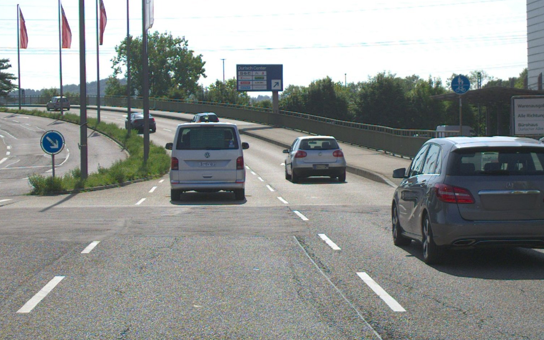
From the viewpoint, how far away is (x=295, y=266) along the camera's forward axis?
47.6 ft

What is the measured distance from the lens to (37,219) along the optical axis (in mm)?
21585

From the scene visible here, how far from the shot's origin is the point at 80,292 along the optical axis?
39.2 ft

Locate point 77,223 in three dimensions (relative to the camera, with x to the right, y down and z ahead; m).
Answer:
(-3.30, 0.91, 20.91)

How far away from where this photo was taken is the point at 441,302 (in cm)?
1138

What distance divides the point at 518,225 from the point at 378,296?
268cm

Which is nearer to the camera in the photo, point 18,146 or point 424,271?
point 424,271

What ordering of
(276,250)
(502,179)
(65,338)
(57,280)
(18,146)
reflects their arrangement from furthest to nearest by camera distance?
(18,146) → (276,250) → (502,179) → (57,280) → (65,338)

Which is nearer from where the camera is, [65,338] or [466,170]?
[65,338]

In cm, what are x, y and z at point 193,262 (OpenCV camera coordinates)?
(-94, 111, 1486)

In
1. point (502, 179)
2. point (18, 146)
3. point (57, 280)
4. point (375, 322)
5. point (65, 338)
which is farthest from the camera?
point (18, 146)

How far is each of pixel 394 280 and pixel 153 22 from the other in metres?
42.4

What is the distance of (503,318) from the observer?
10349 millimetres

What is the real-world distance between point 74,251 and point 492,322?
7537 mm

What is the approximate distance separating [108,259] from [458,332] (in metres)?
6.58

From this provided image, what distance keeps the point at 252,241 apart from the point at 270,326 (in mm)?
7996

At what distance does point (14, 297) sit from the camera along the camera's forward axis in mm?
11578

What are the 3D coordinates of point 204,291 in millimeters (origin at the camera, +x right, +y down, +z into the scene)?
(-666, 1194, 12160)

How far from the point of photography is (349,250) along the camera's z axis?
16.4 metres

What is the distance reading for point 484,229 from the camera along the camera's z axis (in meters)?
13.8

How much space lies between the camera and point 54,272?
45.3 ft

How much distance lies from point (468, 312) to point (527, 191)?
11.4 ft

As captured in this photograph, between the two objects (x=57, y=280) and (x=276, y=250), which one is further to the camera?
(x=276, y=250)
